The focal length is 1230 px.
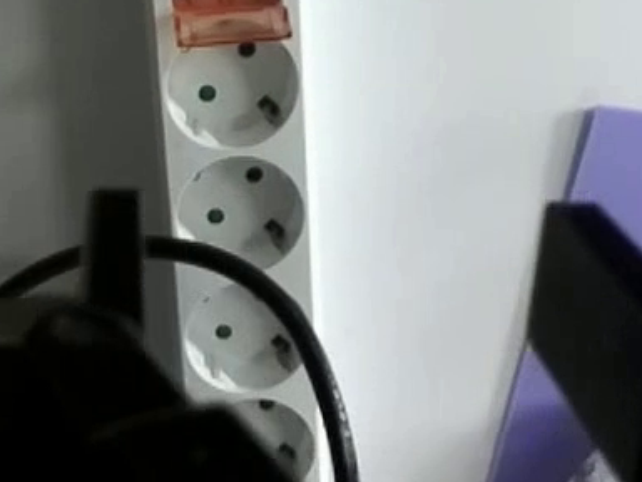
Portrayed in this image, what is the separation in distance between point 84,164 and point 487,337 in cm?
15.8

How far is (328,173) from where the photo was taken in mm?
427

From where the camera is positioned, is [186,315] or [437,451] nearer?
[186,315]

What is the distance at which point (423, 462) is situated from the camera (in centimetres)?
47.6

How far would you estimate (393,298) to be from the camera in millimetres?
449

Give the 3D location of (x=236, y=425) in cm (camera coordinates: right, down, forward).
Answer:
(-0.7, 1.5, 10.4)

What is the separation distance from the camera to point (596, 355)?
6.23 inches

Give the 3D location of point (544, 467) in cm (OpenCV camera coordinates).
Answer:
(8.0, 8.3, 48.2)

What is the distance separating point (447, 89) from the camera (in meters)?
0.422

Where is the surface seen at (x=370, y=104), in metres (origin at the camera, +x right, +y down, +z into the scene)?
(0.016, -0.046, 0.420)

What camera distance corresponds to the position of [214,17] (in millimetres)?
361

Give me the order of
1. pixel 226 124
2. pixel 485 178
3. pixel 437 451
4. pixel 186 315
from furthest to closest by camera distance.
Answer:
pixel 437 451 → pixel 485 178 → pixel 186 315 → pixel 226 124

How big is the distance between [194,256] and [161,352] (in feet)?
0.167

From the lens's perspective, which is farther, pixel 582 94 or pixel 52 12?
pixel 582 94

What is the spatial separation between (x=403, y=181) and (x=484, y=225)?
0.033 metres

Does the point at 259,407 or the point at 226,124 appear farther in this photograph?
the point at 259,407

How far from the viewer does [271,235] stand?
0.399 meters

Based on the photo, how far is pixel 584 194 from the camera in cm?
44.3

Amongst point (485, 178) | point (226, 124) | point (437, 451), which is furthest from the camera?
point (437, 451)

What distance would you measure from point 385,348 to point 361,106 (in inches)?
3.63

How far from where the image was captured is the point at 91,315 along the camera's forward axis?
126 millimetres

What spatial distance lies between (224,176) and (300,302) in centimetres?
4.9
